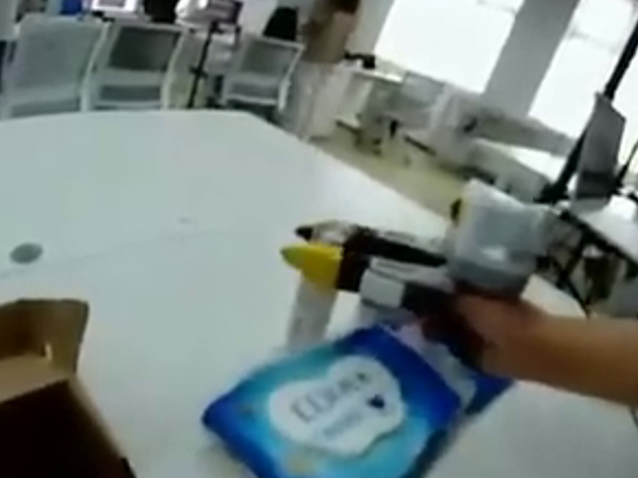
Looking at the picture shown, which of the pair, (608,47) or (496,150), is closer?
(496,150)

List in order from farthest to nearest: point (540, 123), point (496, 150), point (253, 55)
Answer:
point (540, 123)
point (253, 55)
point (496, 150)

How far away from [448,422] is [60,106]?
223.4 centimetres

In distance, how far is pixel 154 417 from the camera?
12.08 inches

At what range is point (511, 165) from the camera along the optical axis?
211.3cm

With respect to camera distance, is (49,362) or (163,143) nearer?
(49,362)

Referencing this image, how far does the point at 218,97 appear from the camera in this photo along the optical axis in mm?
3290

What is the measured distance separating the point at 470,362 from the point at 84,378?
317 millimetres

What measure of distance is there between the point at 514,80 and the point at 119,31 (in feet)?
12.377

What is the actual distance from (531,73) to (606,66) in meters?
0.782

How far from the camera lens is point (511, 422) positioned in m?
0.383

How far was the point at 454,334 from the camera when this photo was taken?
0.355 m

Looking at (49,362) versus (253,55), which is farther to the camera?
(253,55)

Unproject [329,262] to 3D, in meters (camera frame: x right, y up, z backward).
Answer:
(0.008, -0.017, -0.338)

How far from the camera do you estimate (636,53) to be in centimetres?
76.9

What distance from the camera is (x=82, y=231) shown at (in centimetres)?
50.7

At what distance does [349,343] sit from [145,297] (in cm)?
20.8

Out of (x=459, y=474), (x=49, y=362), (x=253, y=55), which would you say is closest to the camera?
(x=49, y=362)

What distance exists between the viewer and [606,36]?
3.598 metres

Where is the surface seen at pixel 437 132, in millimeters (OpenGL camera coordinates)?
(1190, 1129, -4637)

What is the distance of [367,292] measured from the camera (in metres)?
0.332

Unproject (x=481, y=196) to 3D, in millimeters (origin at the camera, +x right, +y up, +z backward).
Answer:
(113, 32, -313)

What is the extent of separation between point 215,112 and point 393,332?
37.67 inches
